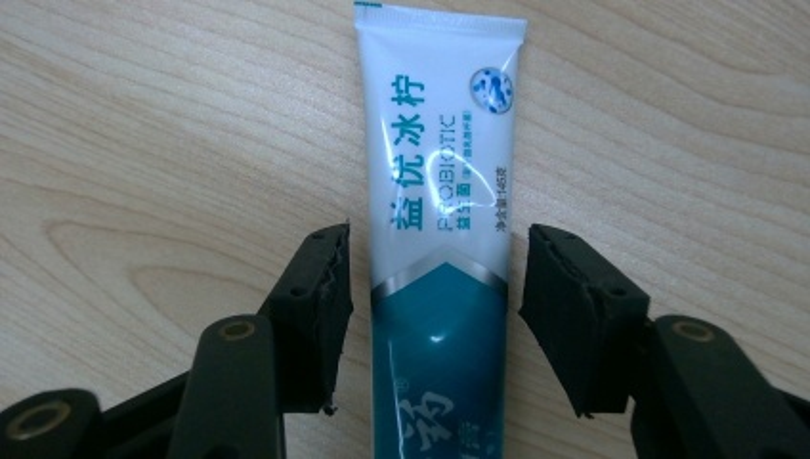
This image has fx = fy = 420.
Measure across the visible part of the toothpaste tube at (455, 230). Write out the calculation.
Actual size ≈ 3.0 cm
Endpoints: (371, 230), (509, 230)
Size in pixels = 509 - 371 = 138 px
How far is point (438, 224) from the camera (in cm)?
10.2
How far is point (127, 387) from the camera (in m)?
0.122
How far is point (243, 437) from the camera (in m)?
0.048
